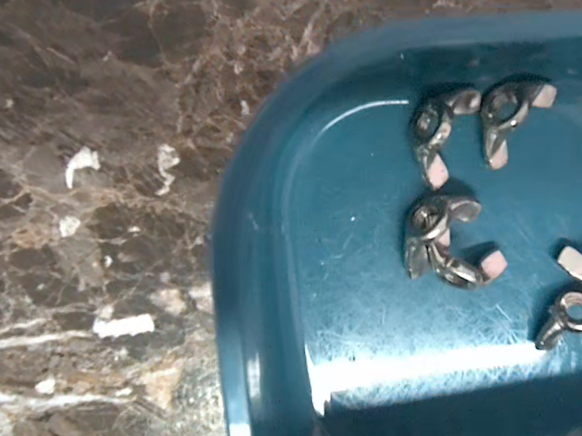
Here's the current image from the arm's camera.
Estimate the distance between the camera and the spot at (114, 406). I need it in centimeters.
That's 19.4 cm.
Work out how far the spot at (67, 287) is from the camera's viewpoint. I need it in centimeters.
Around 18.5 cm.
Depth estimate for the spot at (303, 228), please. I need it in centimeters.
It's 17.6 cm away.
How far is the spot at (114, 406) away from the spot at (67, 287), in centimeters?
4.2 cm or so.
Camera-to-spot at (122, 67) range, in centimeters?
The camera is 16.9 cm from the spot at (122, 67).
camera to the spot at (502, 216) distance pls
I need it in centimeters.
Estimated at 17.6 cm.
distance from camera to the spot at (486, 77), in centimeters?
It's 16.2 cm away.
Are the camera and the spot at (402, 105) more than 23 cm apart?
no
